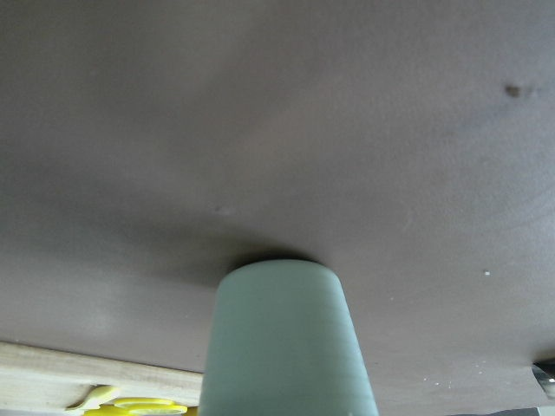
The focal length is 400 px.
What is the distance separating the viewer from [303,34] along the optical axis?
0.275 ft

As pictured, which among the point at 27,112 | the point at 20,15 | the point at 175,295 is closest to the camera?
the point at 20,15

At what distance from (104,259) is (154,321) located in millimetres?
85

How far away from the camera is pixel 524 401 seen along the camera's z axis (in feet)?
1.99

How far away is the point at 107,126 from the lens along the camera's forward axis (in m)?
0.10

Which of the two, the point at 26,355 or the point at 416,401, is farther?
the point at 416,401

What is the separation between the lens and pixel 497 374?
41.2 centimetres

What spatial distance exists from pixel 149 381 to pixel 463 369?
0.951 ft

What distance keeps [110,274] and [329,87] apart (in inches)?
5.51

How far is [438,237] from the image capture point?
159 millimetres

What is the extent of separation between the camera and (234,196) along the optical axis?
134 millimetres

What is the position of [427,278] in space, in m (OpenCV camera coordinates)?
(0.072, 0.035, 0.195)

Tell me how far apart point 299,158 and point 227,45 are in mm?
41

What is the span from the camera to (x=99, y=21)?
0.265ft

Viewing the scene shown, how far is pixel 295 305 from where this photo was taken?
0.15m

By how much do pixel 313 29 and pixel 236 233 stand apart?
3.50 inches

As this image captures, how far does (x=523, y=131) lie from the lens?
0.11 meters

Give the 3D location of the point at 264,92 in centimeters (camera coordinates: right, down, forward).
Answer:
(-0.3, -2.8, 9.7)

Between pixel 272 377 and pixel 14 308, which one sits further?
pixel 14 308

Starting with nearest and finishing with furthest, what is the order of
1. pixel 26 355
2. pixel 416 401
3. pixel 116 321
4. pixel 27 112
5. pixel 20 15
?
pixel 20 15, pixel 27 112, pixel 116 321, pixel 26 355, pixel 416 401

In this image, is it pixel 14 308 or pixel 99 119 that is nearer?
pixel 99 119

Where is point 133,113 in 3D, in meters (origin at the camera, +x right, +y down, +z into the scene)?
(-0.037, -0.024, 0.102)

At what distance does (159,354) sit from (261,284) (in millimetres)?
201
